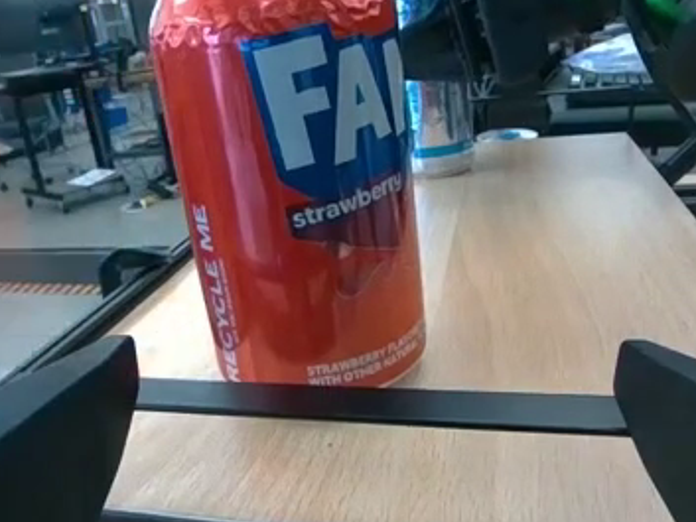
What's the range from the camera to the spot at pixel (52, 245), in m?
Estimated at 3.743 meters.
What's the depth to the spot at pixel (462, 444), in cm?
The depth is 16.4 centimeters.
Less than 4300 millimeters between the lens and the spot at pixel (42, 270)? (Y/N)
Y
